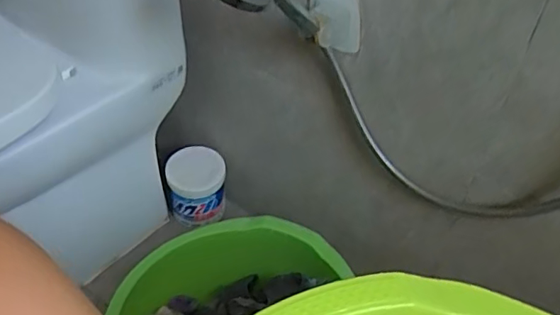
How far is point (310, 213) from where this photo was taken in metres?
1.004

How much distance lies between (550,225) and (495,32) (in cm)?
26.7

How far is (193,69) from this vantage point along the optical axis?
0.962 m

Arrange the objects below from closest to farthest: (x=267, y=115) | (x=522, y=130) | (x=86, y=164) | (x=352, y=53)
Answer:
(x=522, y=130) → (x=352, y=53) → (x=86, y=164) → (x=267, y=115)

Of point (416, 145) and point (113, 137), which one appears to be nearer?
point (416, 145)

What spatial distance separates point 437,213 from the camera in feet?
2.587

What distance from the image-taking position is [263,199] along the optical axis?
1.055 m

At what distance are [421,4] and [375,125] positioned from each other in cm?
19.7

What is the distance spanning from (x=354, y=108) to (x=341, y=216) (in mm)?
231

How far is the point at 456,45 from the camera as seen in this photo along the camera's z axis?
0.635 m

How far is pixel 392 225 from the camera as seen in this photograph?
861 mm

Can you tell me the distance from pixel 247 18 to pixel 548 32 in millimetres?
406

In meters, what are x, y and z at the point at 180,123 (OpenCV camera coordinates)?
(-0.200, -0.069, 1.067)

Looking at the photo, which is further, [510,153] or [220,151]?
[220,151]

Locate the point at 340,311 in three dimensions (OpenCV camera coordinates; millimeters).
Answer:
(44, 111, 383)

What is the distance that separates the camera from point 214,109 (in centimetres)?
101.3

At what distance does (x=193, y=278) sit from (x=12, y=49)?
44.5 cm

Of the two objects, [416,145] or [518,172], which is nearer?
[518,172]

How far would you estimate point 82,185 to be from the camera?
2.748ft

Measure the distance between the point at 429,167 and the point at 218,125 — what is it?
0.442 m

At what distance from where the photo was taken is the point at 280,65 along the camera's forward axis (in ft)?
2.771

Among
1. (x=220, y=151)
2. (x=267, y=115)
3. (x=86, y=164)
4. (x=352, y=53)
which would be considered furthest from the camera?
(x=220, y=151)

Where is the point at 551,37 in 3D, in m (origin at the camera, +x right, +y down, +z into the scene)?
(0.291, -0.128, 0.569)
